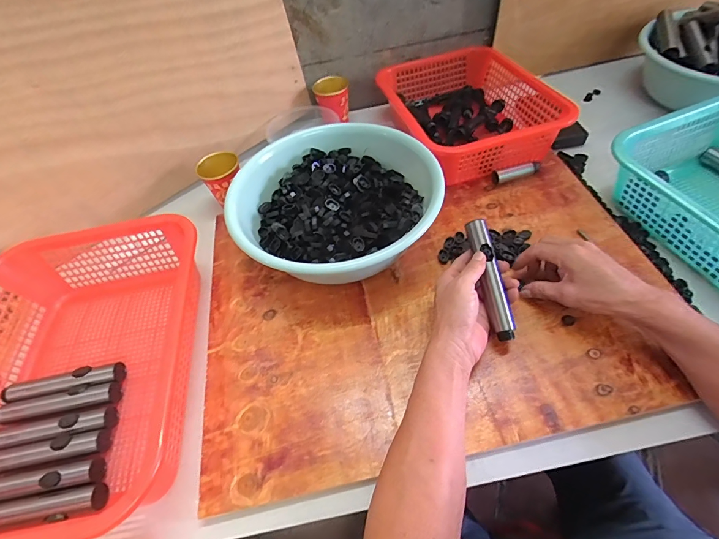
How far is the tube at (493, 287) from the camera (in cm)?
45.9
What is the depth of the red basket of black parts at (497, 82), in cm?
68.9
